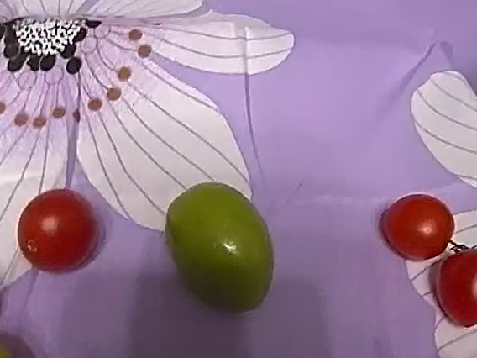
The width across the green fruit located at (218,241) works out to 33 mm.
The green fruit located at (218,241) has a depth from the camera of 165 mm.
